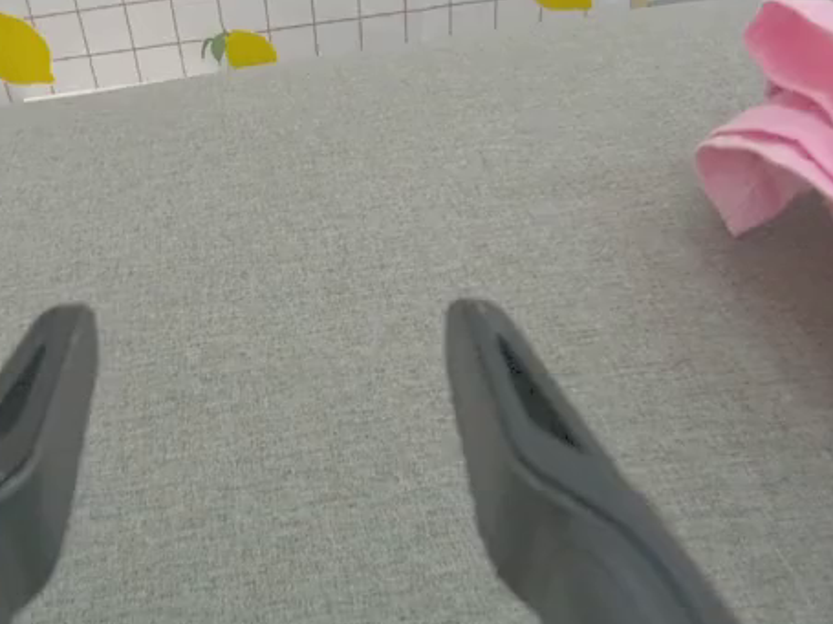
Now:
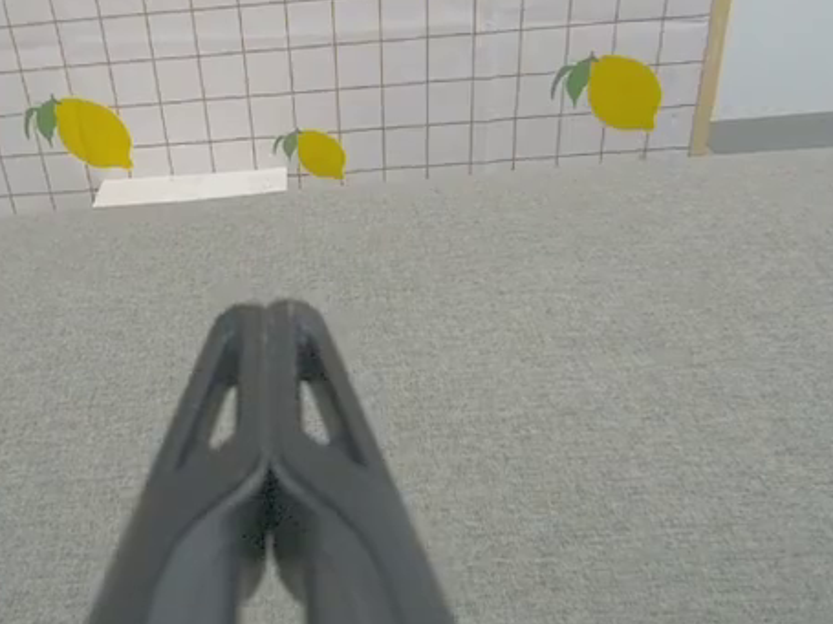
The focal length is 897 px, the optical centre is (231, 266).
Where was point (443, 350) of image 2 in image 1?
[373, 210]
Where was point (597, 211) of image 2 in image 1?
[533, 62]
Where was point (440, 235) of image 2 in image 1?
[367, 98]
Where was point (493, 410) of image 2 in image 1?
[429, 266]
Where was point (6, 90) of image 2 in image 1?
out of view
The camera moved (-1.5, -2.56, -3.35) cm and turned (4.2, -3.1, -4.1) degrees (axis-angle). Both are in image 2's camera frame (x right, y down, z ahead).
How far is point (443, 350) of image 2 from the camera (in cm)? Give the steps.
In image 1: (373, 210)
Lens distortion: small
Corrected for the turn = (373, 210) rotated by (-4.2, 3.1, 4.1) degrees = (424, 288)
Disparity in y = 288 - 350 = -62 px
Pixels from centre = 288 - 266 = 22 px
Depth = (focal length * move down - pixels from centre * move ahead) / disparity = (897 * (-2.56) - 22 * (-3.35)) / (-62) = (-2296.32 - (-73.7)) / (-62) = -2222.62 / (-62) = 35.8 cm
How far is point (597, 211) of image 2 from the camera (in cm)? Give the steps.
In image 1: (533, 62)
Lens distortion: small
Corrected for the turn = (533, 62) rotated by (-4.2, 3.1, 4.1) degrees = (595, 151)
Disparity in y = 151 - 211 = -60 px
Pixels from centre = 151 - 266 = -115 px
Depth = (focal length * move down - pixels from centre * move ahead) / disparity = (897 * (-2.56) - (-115) * (-3.35)) / (-60) = (-2296.32 - 385.25) / (-60) = -2681.57 / (-60) = 44.7 cm
